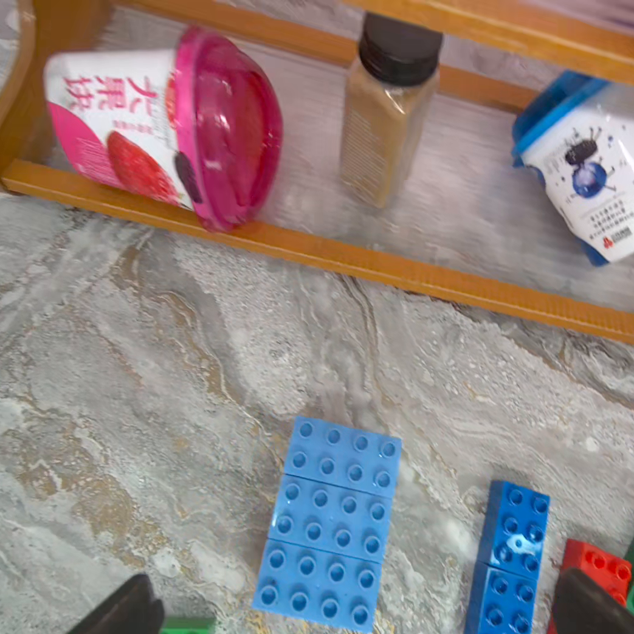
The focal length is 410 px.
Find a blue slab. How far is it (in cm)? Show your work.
Location: (344, 457)
Endpoints: (289, 444), (398, 468)
Apparent size = sqrt((398 - 289)**2 + (468 - 444)**2) = 112 px
Real size ~ 6.3 cm
Depth = focal length * real size / apparent size = 410 * 6.3 / 112 = 23.1 cm
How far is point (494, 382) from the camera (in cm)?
29.5
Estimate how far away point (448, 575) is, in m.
0.26
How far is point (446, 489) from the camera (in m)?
0.27
